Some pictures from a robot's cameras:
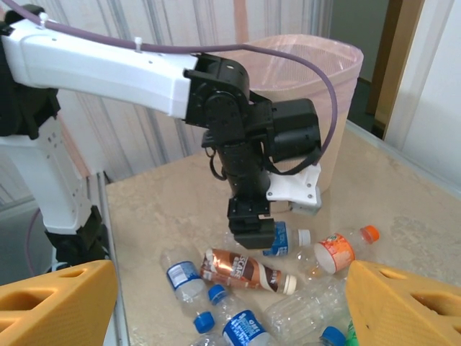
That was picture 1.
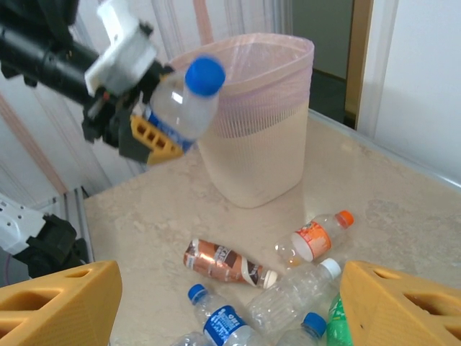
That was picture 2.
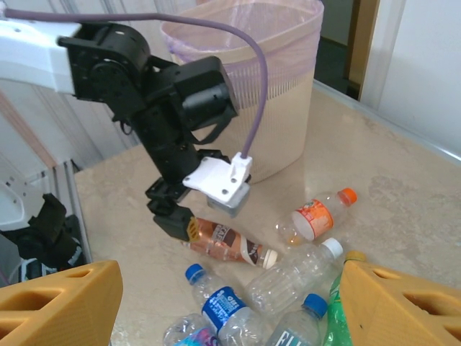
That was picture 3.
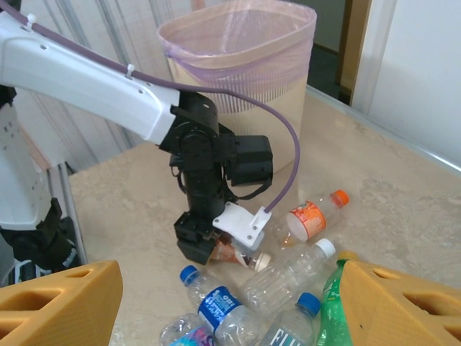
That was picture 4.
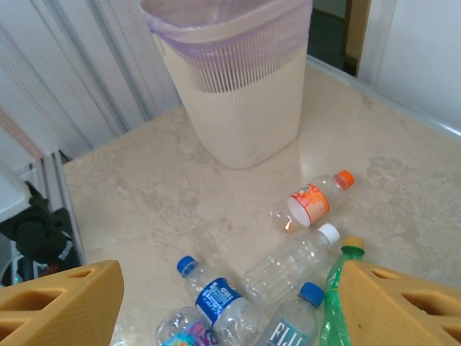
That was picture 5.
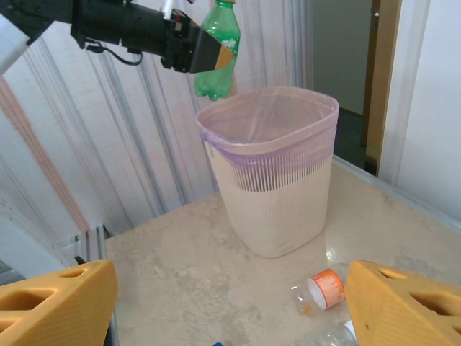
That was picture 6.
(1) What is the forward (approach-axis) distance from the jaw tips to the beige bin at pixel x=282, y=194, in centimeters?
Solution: ~38.1 cm
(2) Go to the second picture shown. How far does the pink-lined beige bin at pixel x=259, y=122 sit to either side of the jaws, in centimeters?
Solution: right by 4.8 cm
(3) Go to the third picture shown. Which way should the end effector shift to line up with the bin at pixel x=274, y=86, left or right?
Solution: right
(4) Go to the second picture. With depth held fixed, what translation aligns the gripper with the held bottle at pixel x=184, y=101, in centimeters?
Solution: left by 4.3 cm; up by 1.5 cm
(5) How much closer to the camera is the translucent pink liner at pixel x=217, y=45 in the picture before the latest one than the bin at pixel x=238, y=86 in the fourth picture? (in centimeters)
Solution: 7.0 cm
